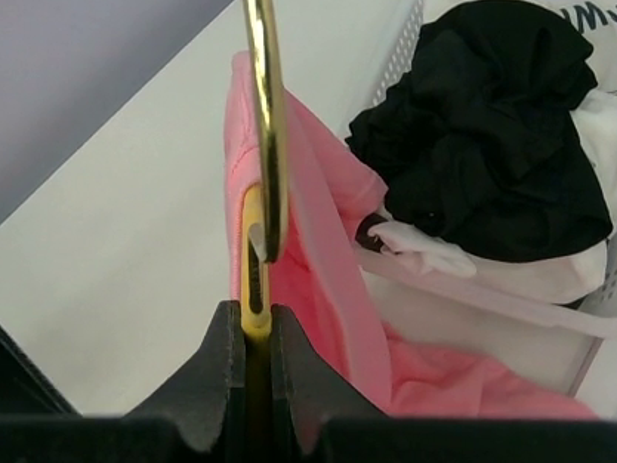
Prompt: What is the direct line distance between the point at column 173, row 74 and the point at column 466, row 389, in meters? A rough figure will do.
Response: Approximately 0.51 m

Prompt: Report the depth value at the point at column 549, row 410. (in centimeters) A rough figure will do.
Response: Approximately 46 cm

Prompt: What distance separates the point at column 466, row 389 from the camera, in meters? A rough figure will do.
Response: Approximately 0.47 m

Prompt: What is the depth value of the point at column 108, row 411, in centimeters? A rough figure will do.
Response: Approximately 55 cm

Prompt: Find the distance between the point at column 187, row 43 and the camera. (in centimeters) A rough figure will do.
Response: Approximately 81 cm

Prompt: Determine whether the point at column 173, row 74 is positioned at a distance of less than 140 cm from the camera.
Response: Yes

